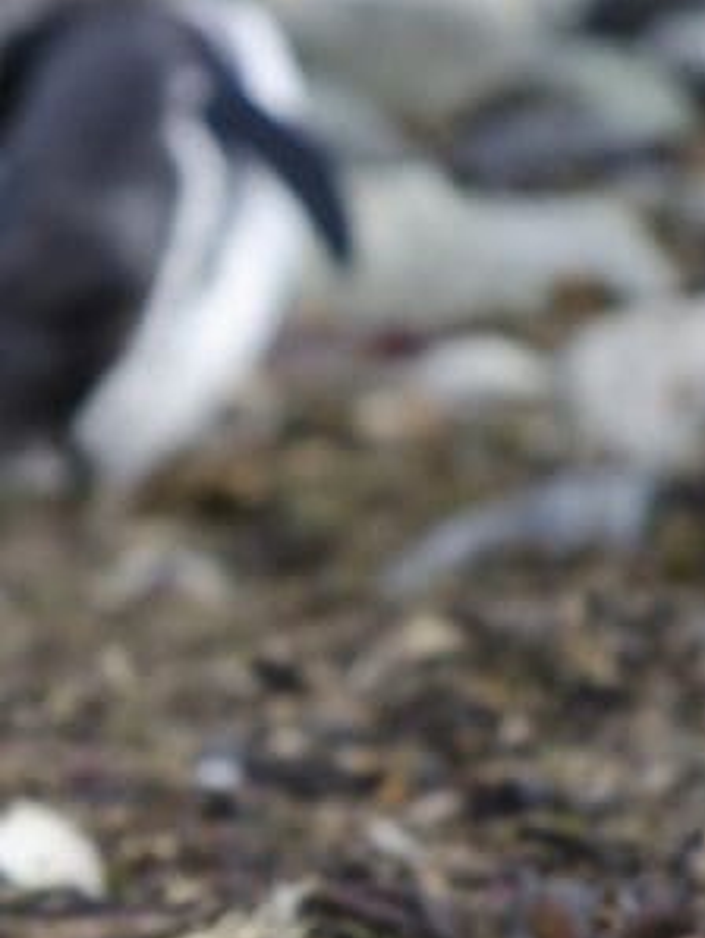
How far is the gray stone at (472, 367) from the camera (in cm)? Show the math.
Opposite edges: (409, 378), (549, 363)
Real size: about 33.9 cm
Size in pixels = sqrt((549 - 409)^2 + (378 - 363)^2) = 141 px
Focal length: about 6770 px
Depth = focal length * real size / size in pixels = 6770 * 33.9 / 141 = 1627.7 cm
